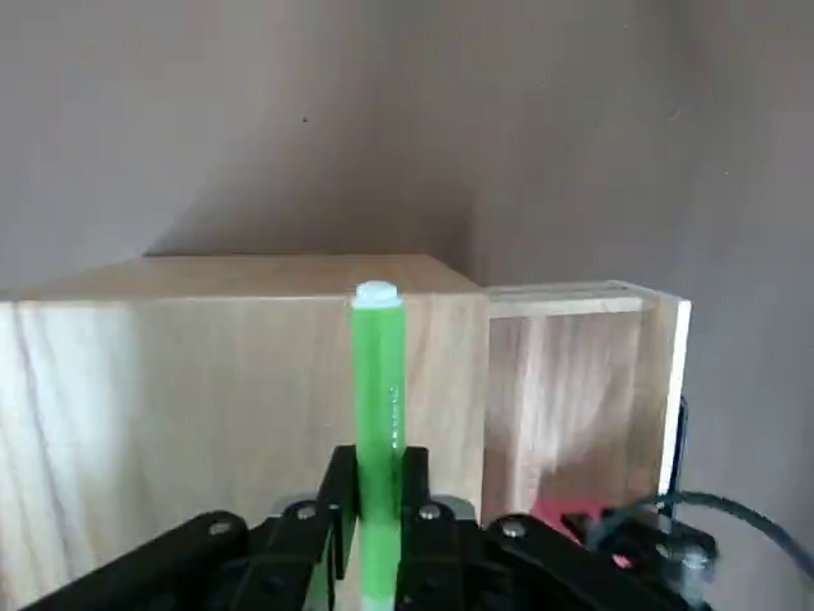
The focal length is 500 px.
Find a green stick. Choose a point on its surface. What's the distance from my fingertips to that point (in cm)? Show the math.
Where the fingertips would meet: at (383, 472), depth ~ 15.6 cm
Green stick: at (379, 420), depth ~ 14.6 cm
Ahead = object depth - fingertip depth = 14.6 - 15.6 = -1.0 cm
Right of the fingertips ~ 0.0 cm
Down from the fingertips ~ -1.9 cm
Total distance = sqrt(ahead**2 + right**2 + down**2) = sqrt((-1.0)**2 + 0.0**2 + (-1.9)**2) = 2.1 cm
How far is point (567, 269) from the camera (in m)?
0.463
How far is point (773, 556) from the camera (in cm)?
55.4
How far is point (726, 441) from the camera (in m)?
0.521
